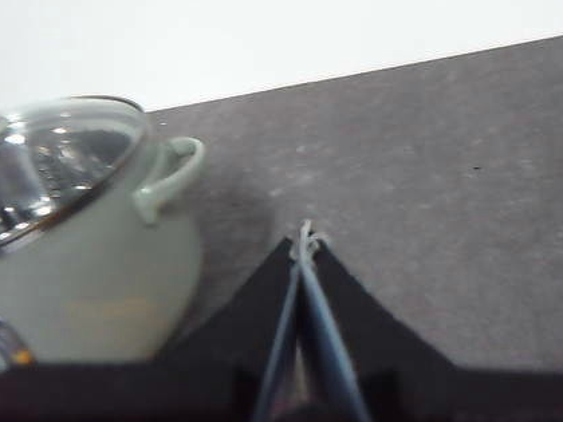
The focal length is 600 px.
Along the tool axis, the pot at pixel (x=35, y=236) sits beyond the tool tip by 16.2 cm.
Taken left-right from the claw, the pot is located 14.2 cm left.
